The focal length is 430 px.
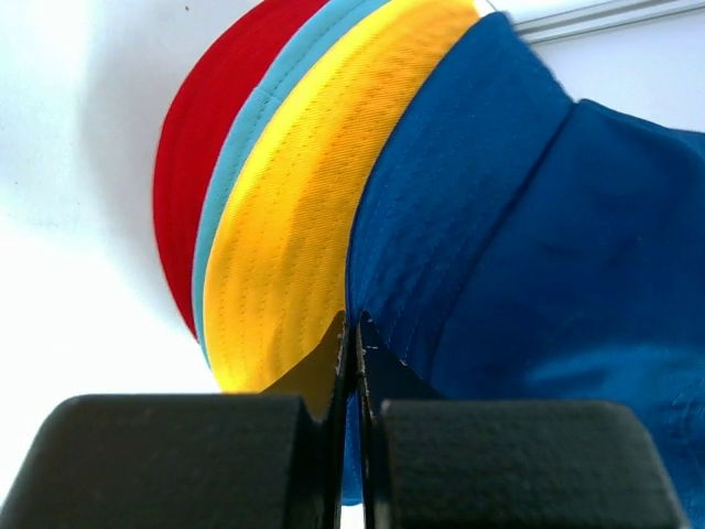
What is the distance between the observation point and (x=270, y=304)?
0.497 ft

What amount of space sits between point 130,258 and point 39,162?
66mm

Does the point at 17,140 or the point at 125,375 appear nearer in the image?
the point at 17,140

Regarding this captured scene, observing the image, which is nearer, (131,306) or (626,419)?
(626,419)

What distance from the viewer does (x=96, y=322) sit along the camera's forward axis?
0.239 meters

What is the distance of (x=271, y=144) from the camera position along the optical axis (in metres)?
0.139

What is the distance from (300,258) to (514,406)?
0.395ft

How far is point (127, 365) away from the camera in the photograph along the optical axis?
256 millimetres

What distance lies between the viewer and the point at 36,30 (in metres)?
0.204

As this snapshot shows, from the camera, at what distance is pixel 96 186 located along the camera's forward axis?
231 mm

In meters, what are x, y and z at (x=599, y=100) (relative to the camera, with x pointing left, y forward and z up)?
(-0.369, 0.646, 0.253)

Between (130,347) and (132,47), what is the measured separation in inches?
6.74

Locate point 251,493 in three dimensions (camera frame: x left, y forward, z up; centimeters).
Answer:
(0.7, 3.0, -1.6)

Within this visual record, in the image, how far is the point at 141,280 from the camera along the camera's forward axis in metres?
0.256

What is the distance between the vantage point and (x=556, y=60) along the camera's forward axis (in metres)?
0.677

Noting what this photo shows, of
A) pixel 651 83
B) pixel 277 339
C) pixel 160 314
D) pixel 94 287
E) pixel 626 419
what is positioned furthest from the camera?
pixel 651 83
